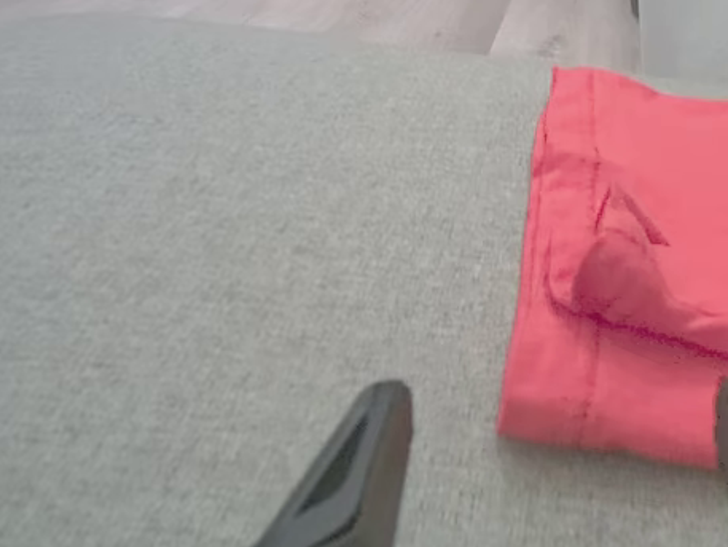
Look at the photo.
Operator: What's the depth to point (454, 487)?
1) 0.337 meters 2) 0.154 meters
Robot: 2)
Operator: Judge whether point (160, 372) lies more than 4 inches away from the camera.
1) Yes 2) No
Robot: 1)
